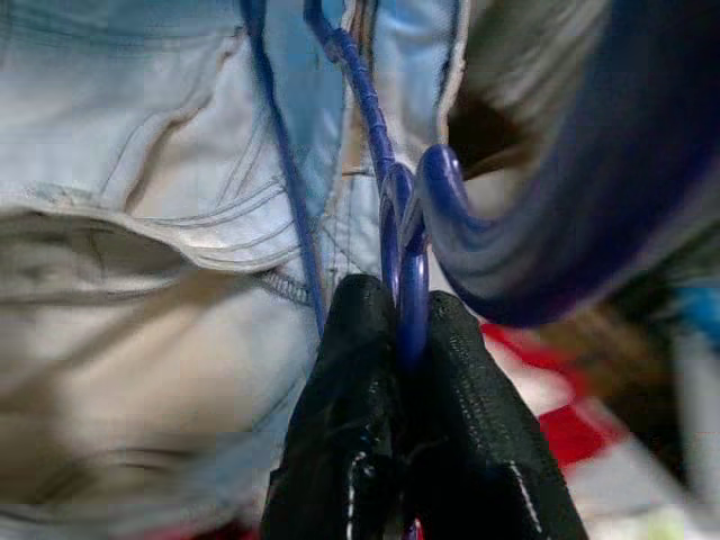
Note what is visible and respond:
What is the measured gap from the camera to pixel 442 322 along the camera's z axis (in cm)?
7.5

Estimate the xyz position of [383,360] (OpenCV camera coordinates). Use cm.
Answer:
(0.4, 1.4, 6.7)

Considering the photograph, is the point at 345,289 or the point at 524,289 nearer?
the point at 524,289

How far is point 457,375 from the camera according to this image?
0.213 ft

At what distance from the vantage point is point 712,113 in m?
0.041

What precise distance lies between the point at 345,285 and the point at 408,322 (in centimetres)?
1.8

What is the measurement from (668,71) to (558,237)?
1.9cm

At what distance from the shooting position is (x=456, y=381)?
0.064 meters

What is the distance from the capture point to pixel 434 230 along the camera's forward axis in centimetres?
6.6

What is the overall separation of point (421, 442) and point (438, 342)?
1.6 centimetres

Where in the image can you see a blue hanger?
(450, 191)

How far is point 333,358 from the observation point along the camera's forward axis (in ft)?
0.225

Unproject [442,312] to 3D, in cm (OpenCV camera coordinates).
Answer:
(1.5, 0.8, 7.8)

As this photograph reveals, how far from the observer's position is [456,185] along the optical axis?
68mm

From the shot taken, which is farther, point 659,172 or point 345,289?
point 345,289

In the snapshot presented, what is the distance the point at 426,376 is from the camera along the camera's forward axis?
68mm
